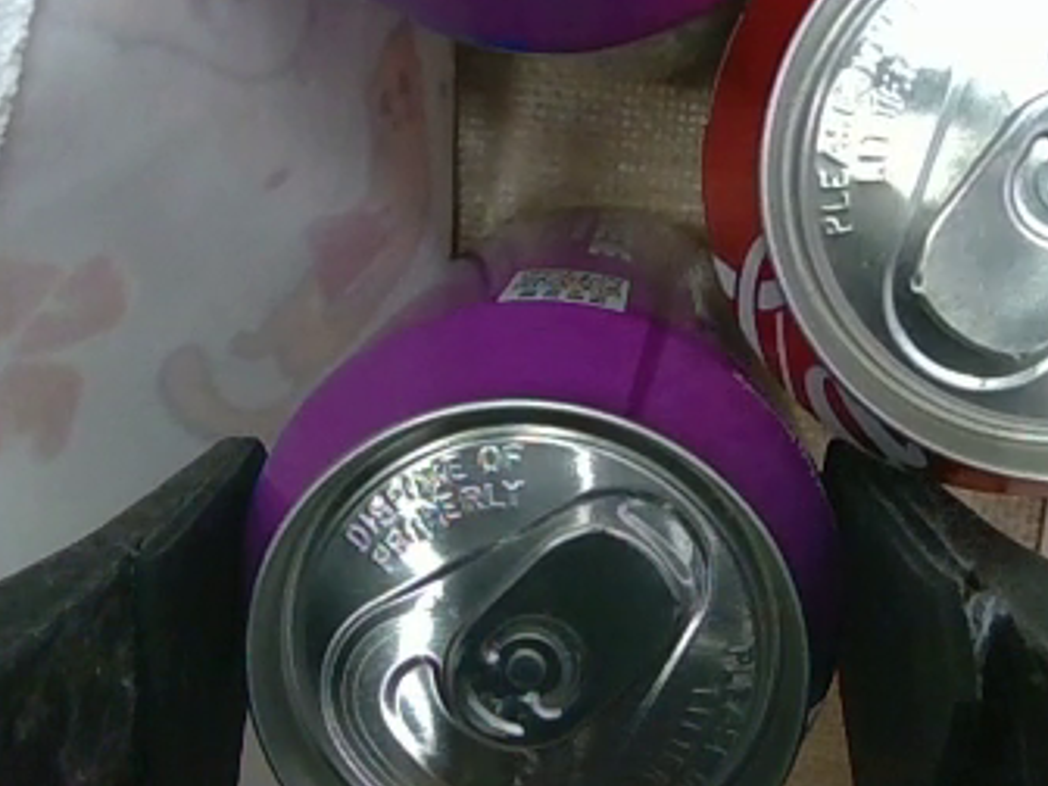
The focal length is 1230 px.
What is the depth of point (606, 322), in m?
0.122
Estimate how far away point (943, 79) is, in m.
0.104
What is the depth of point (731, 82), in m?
0.115
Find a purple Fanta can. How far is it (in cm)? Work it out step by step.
Location: (544, 616)
Opposite edges: (256, 726), (803, 452)
Size in the image = √((803 - 256)² + (726 - 452)²) = 612 px
Actual size ≈ 5.8 cm
Distance = focal length · actual size / size in the image = 1230 · 5.8 / 612 = 11.7 cm
